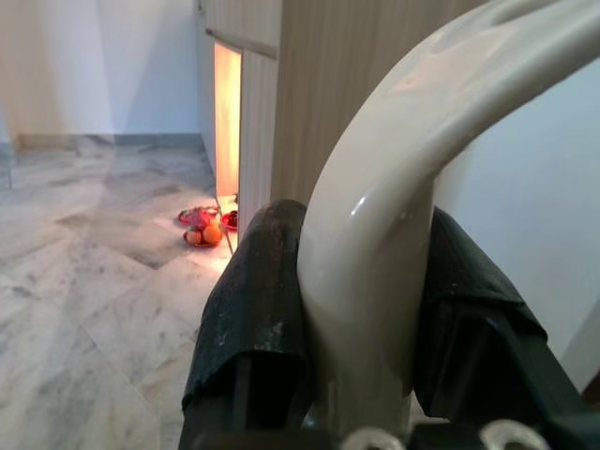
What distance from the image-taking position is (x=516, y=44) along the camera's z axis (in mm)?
71

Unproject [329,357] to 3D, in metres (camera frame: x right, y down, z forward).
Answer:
(0.005, 0.022, 0.062)

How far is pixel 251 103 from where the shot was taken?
956 mm

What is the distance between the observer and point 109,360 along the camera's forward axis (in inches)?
38.90

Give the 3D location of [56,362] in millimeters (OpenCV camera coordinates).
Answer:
(-631, 364, 970)

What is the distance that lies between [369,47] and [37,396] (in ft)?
3.600

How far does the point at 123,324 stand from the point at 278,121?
762 millimetres

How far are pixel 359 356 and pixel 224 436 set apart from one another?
0.033 m

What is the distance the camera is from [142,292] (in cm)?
123.5

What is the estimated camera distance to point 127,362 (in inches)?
39.00

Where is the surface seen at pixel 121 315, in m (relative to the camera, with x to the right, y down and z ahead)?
(-0.545, 0.286, 1.139)

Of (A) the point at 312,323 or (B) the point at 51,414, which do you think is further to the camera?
(B) the point at 51,414

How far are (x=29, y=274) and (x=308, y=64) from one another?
1.161 metres

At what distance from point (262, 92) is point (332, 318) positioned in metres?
0.876

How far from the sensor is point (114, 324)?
3.617ft

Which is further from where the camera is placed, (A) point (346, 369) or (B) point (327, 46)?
(B) point (327, 46)

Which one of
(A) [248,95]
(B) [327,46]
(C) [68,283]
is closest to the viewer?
(B) [327,46]

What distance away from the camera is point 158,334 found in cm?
108.6

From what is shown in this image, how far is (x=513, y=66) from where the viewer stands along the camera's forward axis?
7.0cm

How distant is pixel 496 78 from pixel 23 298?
1441mm

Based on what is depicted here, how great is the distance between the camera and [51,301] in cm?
116.4

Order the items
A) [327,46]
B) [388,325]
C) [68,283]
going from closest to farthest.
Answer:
[388,325]
[327,46]
[68,283]

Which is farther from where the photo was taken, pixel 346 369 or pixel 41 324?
pixel 41 324
